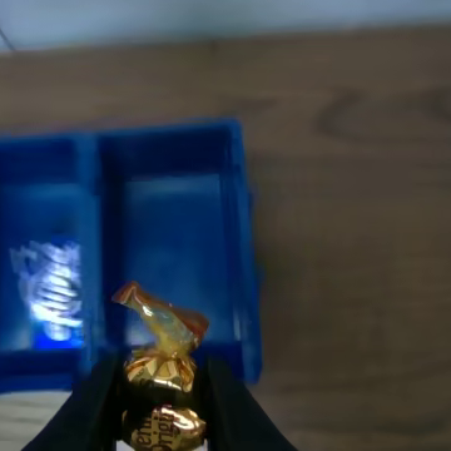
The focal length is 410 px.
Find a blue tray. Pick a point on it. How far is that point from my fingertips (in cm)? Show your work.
Where the fingertips would meet: pixel (170, 355), depth ≈ 9.9 cm
Blue tray: pixel (44, 218), depth ≈ 33.5 cm
Ahead = object depth − fingertip depth = 33.5 − 9.9 = 23.6 cm
Right of the fingertips ≈ -10.2 cm
Down from the fingertips ≈ -3.9 cm
Distance = √(ahead² + right² + down²) = √(23.6² + (-10.2)² + (-3.9)²) = 26.0 cm
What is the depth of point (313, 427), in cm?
29.8
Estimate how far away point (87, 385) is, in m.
0.075
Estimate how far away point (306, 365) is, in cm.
30.9
